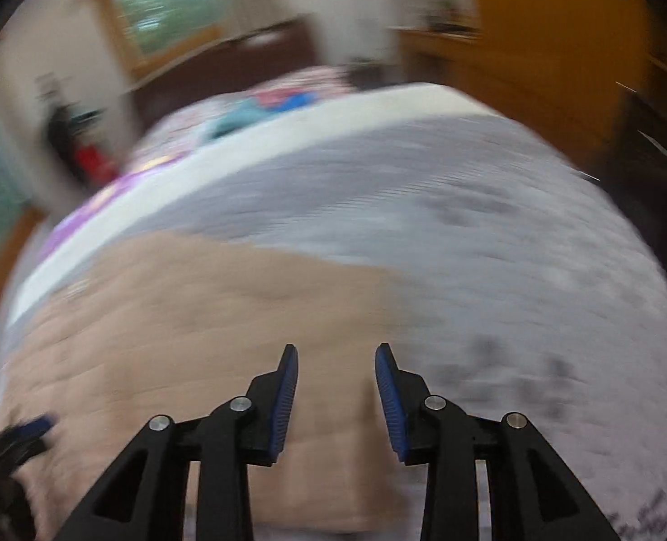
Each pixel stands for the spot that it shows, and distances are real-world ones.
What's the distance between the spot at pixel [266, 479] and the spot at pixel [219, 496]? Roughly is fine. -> 11 centimetres
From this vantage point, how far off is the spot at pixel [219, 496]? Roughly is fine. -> 4 centimetres
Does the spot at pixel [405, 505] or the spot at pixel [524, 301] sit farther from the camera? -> The spot at pixel [524, 301]
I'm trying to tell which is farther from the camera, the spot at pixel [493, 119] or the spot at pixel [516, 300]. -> The spot at pixel [493, 119]
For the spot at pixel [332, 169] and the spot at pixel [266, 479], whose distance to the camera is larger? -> The spot at pixel [332, 169]
